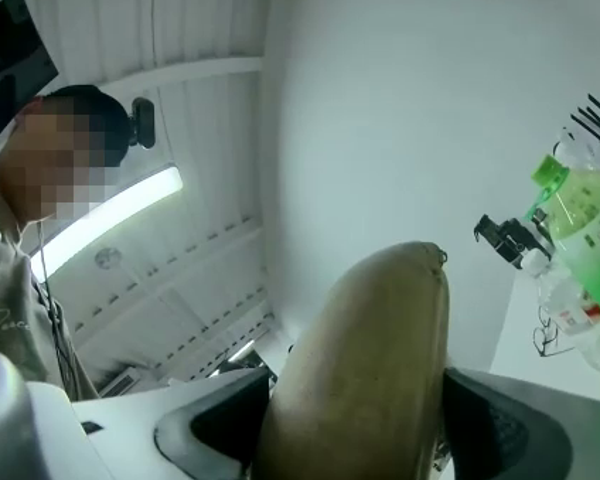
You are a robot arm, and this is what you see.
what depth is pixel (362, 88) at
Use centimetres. Approx. 94.8cm.
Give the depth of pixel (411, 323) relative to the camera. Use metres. Approx. 0.077m.
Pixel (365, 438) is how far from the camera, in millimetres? Approx. 57mm.
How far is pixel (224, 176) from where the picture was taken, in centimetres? Approx. 210.5cm.
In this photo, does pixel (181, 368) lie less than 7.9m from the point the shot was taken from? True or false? True.
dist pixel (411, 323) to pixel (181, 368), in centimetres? Approx. 467.3cm.
